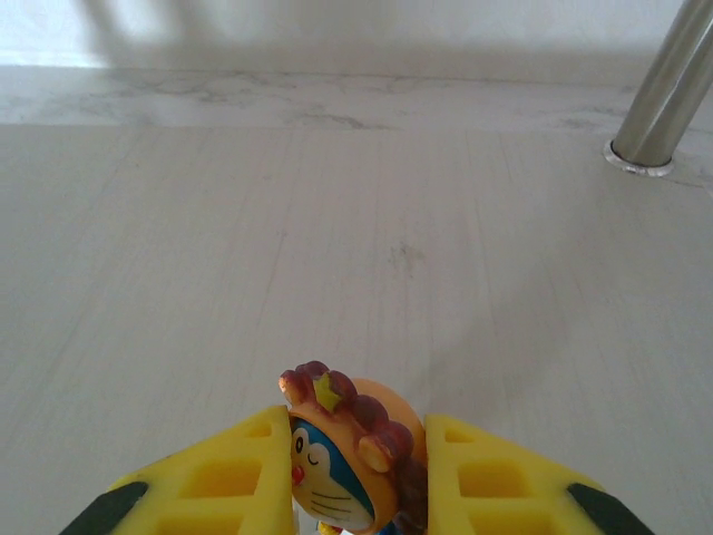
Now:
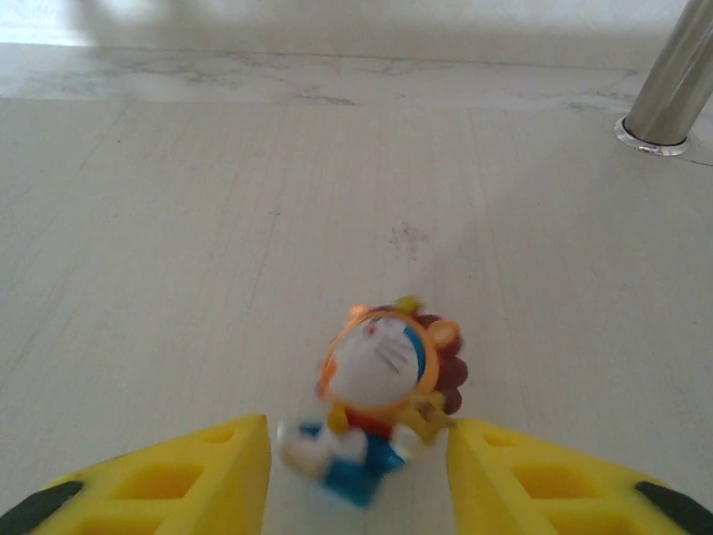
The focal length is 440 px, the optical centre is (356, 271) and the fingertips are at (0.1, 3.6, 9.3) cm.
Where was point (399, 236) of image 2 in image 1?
[397, 256]
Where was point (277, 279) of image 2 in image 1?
[284, 296]
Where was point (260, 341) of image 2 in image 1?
[268, 352]
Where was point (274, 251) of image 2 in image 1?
[281, 270]
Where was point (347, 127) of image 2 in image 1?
[349, 151]
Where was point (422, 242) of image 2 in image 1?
[419, 261]
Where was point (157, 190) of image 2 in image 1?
[173, 212]
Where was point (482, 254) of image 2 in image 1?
[474, 272]
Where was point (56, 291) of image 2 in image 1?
[84, 305]
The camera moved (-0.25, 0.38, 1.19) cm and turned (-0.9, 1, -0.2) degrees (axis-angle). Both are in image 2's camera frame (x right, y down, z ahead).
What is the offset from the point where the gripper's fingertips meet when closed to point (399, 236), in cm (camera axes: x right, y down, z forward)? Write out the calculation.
Match in image 1: (397, 256)
Lens distortion: small
Corrected for the turn = (397, 256) rotated by (0.9, -1, 0.2) degrees = (389, 249)
Parallax in y = 249 - 236 = 13 px
Pixels from centre = 249 - 271 = -22 px
Depth = (focal length * move down - pixels from centre * move ahead) / parallax = (440 * 0.38 - (-22) * 1.19) / 13 = (167.2 - (-26.18)) / 13 = 193.38 / 13 = 14.9 cm
Right of the camera = (x - centre x) * depth / focal length = (399 - 356) * 14.9 / 440 = 1.5 cm
Down from the camera = (y - centre y) * depth / focal length = (236 - 271) * 14.9 / 440 = -1.2 cm
Offset = (right, down, depth) - fingertips = (1.5, -1.2, 14.9) - (0.1, 3.6, 9.3) = (1.4, -4.8, 5.6) cm
Between the fingers? no
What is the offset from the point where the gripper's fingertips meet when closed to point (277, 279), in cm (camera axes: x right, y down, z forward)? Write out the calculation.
Match in image 1: (284, 296)
Lens distortion: small
Corrected for the turn = (284, 296) rotated by (0.9, -1, 0.2) degrees = (276, 289)
Parallax in y = 289 - 279 = 10 px
Pixels from centre = 289 - 271 = 18 px
Depth = (focal length * move down - pixels from centre * move ahead) / parallax = (440 * 0.38 - 18 * 1.19) / 10 = (167.2 - 21.42) / 10 = 145.78 / 10 = 14.6 cm
Right of the camera = (x - centre x) * depth / focal length = (277 - 356) * 14.6 / 440 = -2.6 cm
Down from the camera = (y - centre y) * depth / focal length = (279 - 271) * 14.6 / 440 = 0.3 cm
Offset = (right, down, depth) - fingertips = (-2.6, 0.3, 14.6) - (0.1, 3.6, 9.3) = (-2.7, -3.3, 5.3) cm
Between the fingers? no
